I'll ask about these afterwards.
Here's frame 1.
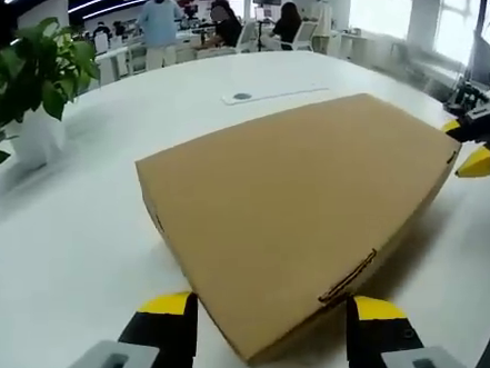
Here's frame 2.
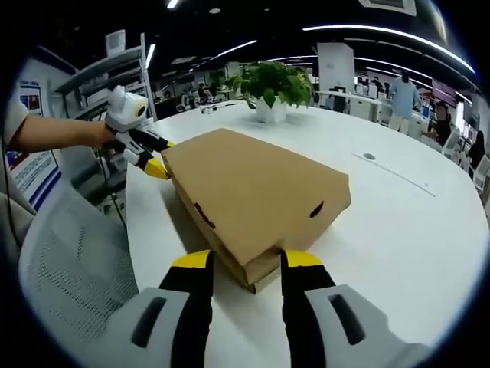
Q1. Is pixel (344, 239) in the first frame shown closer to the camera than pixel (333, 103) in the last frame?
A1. yep

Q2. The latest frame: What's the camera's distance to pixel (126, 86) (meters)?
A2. 2.216 m

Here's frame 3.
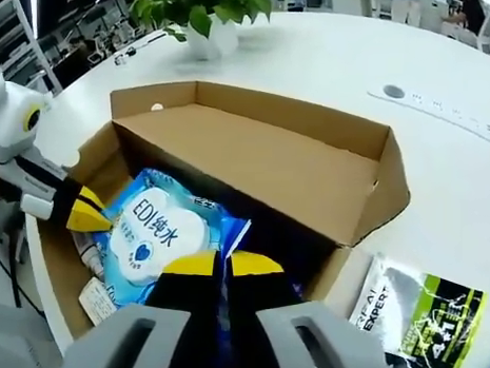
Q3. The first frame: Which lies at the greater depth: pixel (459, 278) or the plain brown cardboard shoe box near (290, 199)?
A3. pixel (459, 278)

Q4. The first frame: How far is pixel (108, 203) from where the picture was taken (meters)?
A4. 0.272 m

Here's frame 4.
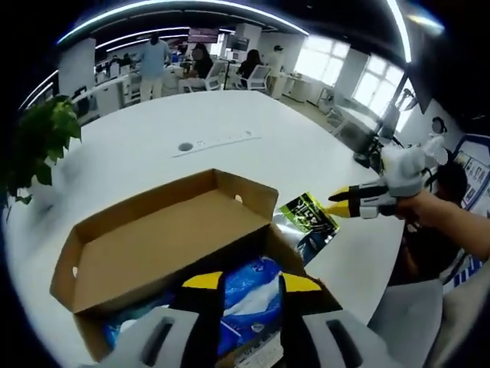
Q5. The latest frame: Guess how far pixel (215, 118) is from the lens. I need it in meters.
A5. 0.541 m

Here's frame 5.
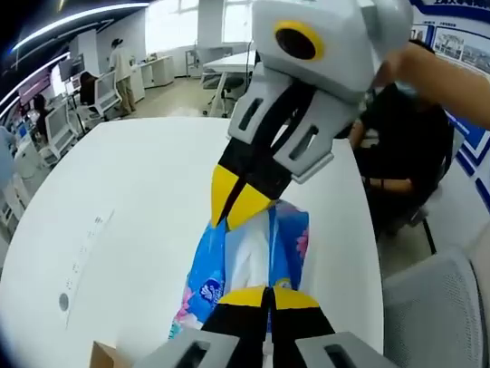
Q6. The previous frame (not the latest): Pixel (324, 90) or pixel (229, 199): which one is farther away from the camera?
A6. pixel (324, 90)

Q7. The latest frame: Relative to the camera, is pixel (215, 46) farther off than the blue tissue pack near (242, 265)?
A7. yep

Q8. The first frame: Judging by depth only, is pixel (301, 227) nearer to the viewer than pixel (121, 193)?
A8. yep

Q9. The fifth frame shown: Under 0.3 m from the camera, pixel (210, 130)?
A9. nope

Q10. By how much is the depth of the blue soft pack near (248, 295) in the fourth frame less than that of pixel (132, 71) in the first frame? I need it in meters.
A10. 2.322 m

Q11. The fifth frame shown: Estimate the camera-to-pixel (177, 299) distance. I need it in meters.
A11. 0.241 m

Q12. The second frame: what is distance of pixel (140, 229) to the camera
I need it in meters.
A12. 0.245 m

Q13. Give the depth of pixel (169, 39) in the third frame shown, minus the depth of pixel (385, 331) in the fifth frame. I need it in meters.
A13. 0.696 m

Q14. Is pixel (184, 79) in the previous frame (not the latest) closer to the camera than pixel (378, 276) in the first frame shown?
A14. nope

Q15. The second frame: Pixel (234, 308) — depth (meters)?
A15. 0.139 m

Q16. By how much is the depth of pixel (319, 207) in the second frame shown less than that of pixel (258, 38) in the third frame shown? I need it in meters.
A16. 0.440 m

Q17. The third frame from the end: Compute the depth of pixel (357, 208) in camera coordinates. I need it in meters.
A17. 0.132 m

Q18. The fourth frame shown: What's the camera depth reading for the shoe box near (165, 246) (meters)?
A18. 0.169 m

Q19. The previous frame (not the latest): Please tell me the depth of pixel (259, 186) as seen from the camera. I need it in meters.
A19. 0.211 m

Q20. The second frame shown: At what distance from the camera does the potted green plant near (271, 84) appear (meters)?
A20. 0.550 m

